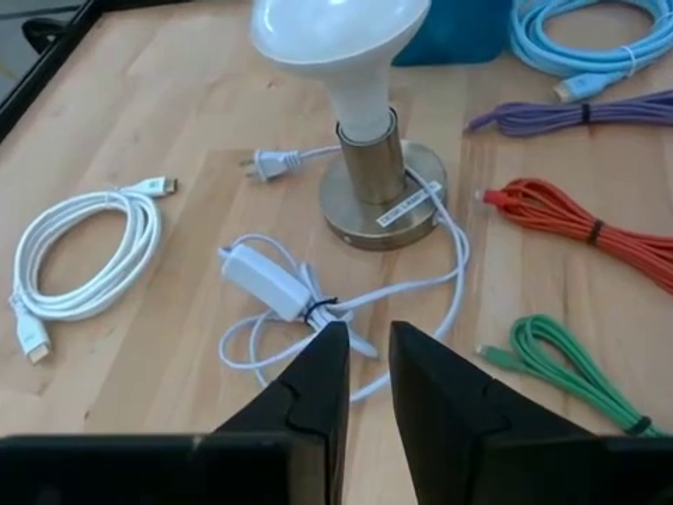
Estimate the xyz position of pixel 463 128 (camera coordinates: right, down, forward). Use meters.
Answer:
(0.106, -0.104, 0.385)

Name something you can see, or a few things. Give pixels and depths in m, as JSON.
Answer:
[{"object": "lamp", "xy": [355, 84], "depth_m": 0.236}]

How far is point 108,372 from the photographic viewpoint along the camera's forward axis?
32.8 cm

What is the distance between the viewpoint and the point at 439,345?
9.1 centimetres

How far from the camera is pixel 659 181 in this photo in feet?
1.046

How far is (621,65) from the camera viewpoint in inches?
14.42

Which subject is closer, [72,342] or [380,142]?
[380,142]

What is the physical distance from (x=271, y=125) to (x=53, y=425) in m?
0.310

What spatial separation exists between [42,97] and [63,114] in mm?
68

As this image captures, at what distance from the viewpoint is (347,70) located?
21.8cm

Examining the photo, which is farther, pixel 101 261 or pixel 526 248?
pixel 101 261

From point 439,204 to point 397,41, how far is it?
0.139m

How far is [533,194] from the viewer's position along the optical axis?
0.319 meters

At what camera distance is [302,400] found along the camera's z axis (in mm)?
68

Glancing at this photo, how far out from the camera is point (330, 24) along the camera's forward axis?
8.60 inches

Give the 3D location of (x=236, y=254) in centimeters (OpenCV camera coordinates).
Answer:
(-6.6, 0.1, 29.7)

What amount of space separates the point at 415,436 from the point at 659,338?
9.75 inches

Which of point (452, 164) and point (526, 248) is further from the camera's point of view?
point (452, 164)
